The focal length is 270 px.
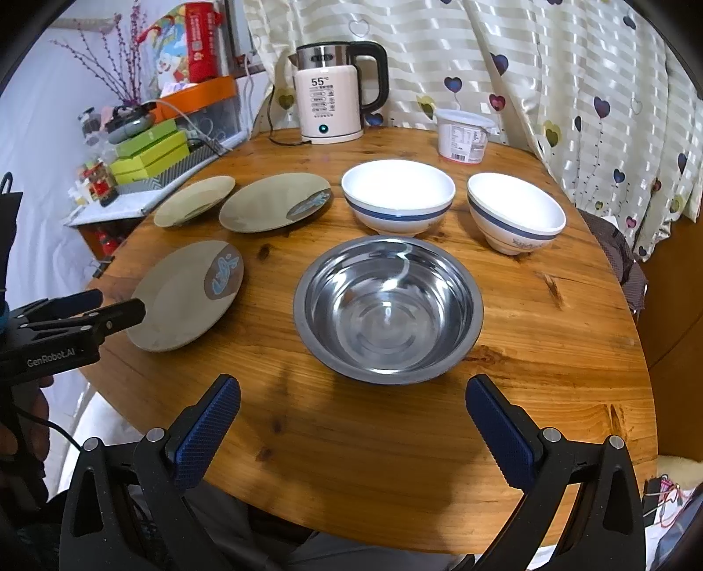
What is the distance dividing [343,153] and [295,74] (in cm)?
22.6

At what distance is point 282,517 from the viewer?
12.4 cm

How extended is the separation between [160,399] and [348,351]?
16.6cm

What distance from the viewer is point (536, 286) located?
226mm

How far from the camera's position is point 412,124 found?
585mm

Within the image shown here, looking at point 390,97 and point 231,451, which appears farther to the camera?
point 390,97

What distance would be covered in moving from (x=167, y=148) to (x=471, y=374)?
0.759m

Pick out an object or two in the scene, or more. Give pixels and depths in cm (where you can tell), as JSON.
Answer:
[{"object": "curtain", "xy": [549, 79]}, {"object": "steel bowl", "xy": [389, 308], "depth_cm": 21.9}]

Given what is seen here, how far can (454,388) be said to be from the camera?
17.4cm

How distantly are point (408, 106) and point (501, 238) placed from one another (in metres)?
0.541

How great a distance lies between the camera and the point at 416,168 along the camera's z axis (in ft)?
0.892

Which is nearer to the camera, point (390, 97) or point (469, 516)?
point (469, 516)

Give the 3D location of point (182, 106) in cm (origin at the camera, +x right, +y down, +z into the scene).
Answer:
(-46.4, -53.3, 49.7)

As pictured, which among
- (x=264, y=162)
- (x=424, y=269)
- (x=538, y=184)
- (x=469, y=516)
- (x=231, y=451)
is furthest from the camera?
(x=264, y=162)

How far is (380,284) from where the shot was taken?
229mm

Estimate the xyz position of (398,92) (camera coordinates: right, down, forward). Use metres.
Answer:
(0.119, -0.511, 0.521)

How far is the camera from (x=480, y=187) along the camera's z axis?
253 millimetres

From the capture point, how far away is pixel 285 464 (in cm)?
14.7
